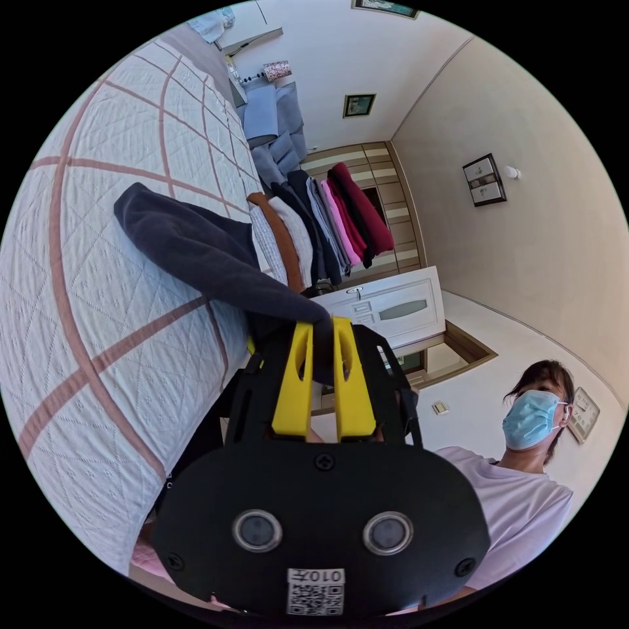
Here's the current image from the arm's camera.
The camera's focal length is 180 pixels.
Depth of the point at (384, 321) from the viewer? About 235.5 cm.
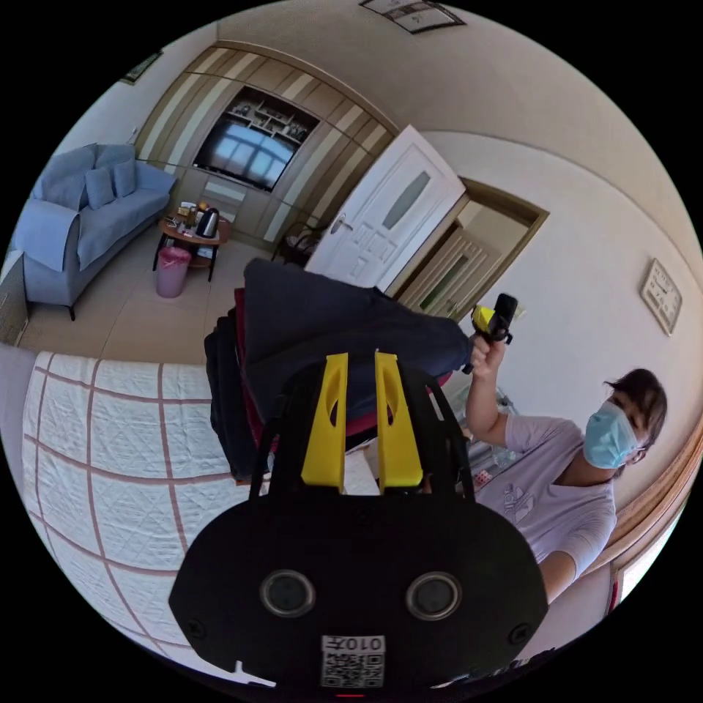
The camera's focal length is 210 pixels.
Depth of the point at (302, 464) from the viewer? About 6.5 cm.
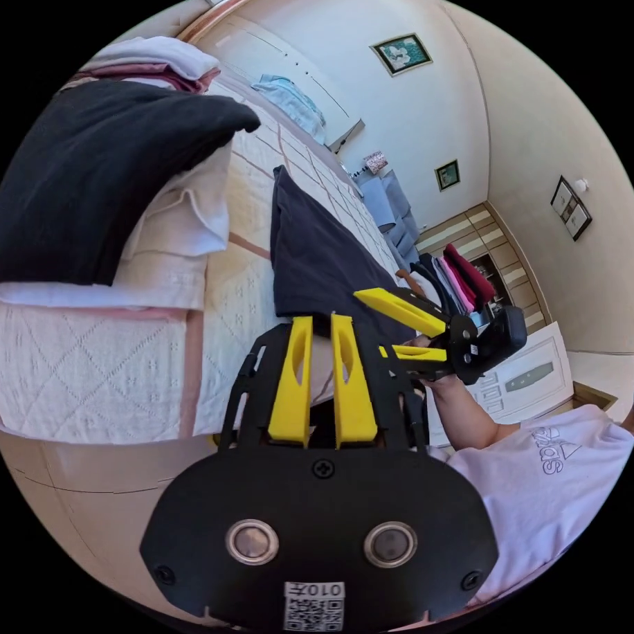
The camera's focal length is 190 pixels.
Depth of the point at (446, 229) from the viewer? About 343.7 cm.
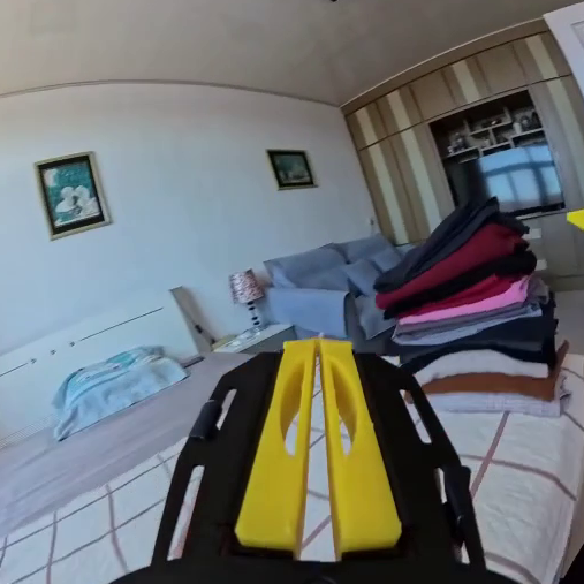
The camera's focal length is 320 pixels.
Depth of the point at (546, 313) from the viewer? About 50.0 cm.
